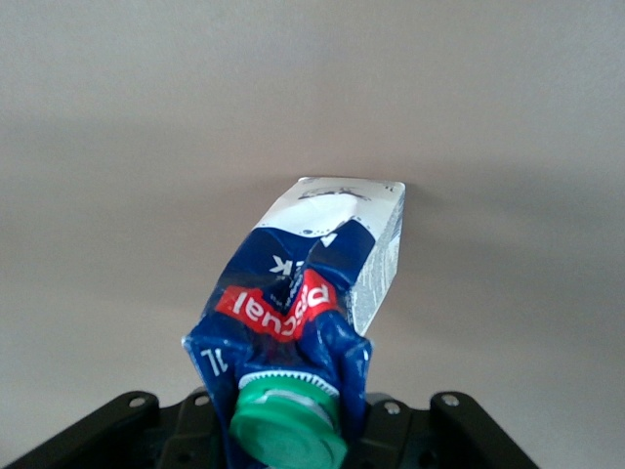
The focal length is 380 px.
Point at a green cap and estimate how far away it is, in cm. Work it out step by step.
Position in the image: (289, 425)
Endpoints: (230, 422), (338, 422)
Apparent span = 338 - 230 = 108 px
True span ≈ 2.8 cm
Distance = focal length · true span / apparent span = 380 · 2.8 / 108 = 9.9 cm
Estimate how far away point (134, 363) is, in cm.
37.0
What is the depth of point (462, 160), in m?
0.266
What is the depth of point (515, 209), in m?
0.274
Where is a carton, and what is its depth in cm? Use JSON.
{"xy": [312, 283], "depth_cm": 11.3}
